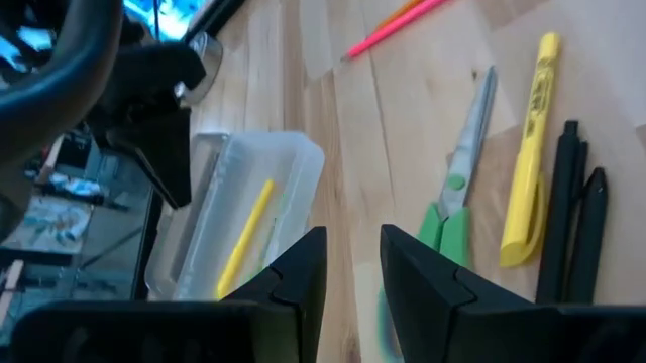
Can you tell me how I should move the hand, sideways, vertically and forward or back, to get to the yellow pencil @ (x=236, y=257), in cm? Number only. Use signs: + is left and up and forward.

10.1, -12.7, 18.9

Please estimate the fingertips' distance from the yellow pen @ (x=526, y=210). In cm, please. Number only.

11.2

